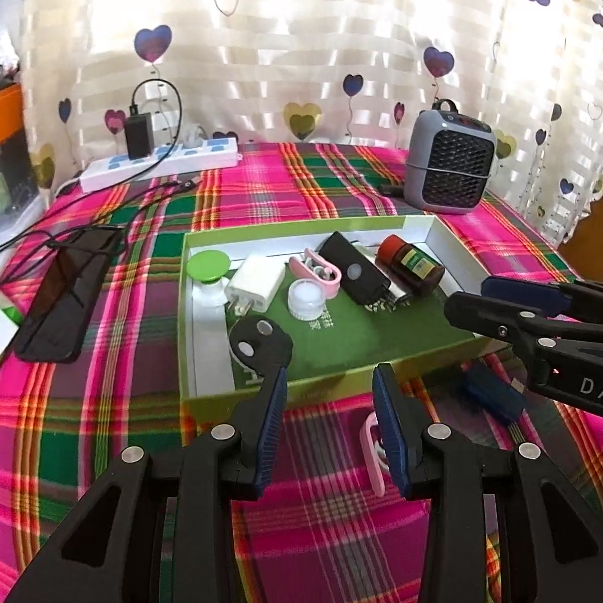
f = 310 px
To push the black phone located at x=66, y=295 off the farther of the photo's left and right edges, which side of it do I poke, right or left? Left
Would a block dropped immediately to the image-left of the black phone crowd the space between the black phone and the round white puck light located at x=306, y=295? No
